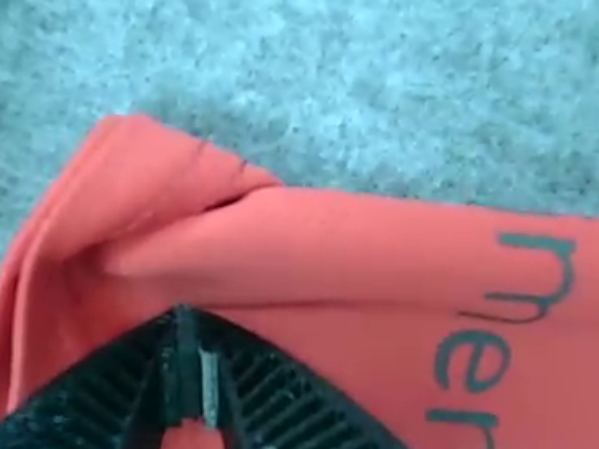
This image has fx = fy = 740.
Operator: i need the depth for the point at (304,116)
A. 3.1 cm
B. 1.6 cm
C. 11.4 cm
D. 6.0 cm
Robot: C
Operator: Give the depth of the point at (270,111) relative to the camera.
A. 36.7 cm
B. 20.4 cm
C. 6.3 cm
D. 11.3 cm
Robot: D
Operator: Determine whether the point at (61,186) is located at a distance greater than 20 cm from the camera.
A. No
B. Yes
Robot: A
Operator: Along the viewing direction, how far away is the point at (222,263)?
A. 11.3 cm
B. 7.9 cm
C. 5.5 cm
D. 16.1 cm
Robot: A
